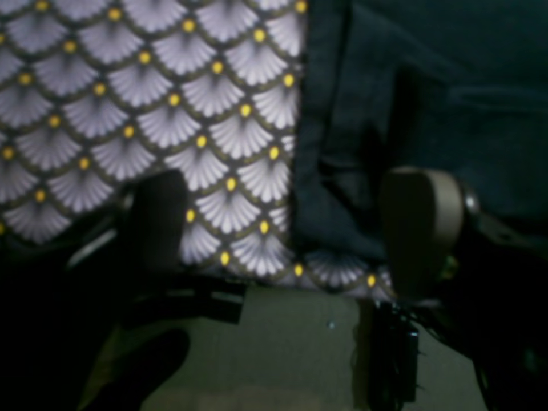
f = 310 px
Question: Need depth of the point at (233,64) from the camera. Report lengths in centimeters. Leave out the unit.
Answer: 16.6

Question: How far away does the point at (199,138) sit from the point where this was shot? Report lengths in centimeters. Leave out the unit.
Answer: 16.7

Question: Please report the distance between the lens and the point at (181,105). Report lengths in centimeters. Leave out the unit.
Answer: 16.7

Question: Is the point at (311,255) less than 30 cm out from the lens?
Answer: yep

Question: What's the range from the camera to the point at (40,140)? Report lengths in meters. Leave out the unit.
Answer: 0.168

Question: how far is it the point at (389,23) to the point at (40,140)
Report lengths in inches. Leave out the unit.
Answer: 7.4

